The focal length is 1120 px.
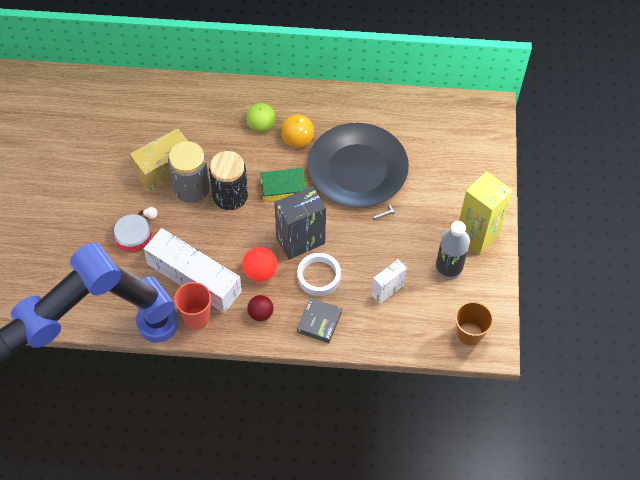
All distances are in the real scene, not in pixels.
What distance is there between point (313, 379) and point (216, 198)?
2.703 feet

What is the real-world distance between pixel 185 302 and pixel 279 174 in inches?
15.35

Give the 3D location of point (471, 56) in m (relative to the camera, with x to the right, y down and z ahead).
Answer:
(0.358, -0.433, 2.637)

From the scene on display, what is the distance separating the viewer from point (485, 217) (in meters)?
2.38

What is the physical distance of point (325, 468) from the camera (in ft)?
9.95

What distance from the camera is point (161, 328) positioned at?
7.796 ft

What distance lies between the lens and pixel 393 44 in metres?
2.62

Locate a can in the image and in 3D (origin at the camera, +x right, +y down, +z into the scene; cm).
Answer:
(132, 233), at (-41.8, -1.4, 249.1)

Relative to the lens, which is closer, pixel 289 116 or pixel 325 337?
pixel 325 337

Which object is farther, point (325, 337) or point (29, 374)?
point (29, 374)

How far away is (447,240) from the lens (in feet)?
7.77

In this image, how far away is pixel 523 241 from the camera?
133.58 inches

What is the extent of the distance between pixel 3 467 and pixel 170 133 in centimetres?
109.8

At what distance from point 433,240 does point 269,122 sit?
479 mm

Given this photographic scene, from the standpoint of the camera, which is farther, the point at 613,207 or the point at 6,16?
the point at 613,207

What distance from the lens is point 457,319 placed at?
2.37m

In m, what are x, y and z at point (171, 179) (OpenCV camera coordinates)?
(-0.337, -0.137, 2.532)

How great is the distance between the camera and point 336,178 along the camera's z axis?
8.549 feet
